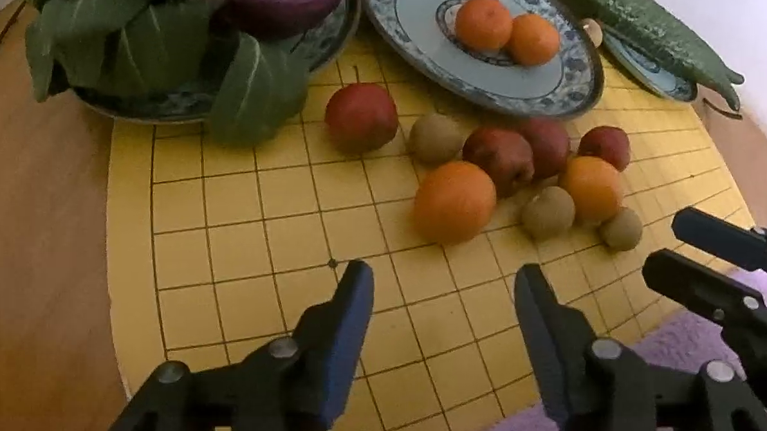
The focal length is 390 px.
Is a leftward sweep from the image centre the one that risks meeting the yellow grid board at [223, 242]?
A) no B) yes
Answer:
B)
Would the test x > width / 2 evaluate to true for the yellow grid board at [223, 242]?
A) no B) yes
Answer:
A)
